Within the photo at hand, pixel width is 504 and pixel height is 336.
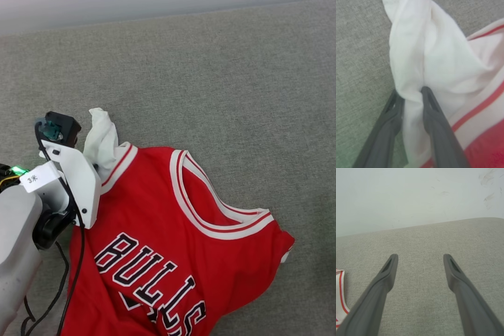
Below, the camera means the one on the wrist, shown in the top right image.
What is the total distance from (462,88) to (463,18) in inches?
2.20

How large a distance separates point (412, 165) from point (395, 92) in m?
0.048

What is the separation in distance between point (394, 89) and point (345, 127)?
1.58 inches

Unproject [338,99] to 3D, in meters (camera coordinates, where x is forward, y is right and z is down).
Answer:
(0.093, -0.054, 0.010)

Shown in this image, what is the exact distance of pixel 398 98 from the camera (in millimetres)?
88

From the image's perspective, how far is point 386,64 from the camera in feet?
0.326

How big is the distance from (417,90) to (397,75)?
0.054 feet

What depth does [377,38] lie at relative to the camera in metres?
0.102

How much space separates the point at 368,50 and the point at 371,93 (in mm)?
31

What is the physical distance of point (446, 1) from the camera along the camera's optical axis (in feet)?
0.365

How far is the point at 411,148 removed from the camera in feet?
0.294

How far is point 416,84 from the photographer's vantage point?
0.315ft

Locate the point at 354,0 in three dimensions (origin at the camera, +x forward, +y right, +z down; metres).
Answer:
(0.105, -0.050, -0.064)

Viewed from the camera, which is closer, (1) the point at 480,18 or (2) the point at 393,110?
(2) the point at 393,110

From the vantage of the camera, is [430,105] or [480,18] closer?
[430,105]

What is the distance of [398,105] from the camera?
0.275ft

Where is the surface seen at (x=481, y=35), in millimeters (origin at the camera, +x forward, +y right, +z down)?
(109, 47, -38)

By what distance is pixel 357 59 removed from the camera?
9.8cm

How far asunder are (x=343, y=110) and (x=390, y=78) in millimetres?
37

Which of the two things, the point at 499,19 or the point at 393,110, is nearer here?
the point at 393,110

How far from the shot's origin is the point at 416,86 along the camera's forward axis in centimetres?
9.6
